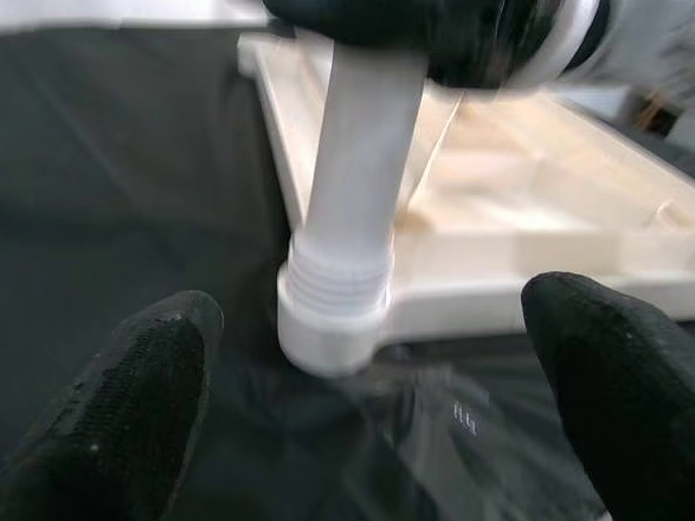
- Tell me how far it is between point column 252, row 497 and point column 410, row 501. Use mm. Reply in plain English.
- About 62 mm apart.
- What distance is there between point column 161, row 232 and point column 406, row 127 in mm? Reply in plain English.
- About 208 mm apart.
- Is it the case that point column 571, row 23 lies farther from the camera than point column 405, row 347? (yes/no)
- no
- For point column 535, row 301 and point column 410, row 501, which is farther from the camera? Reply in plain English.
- Point column 410, row 501 lies farther out.
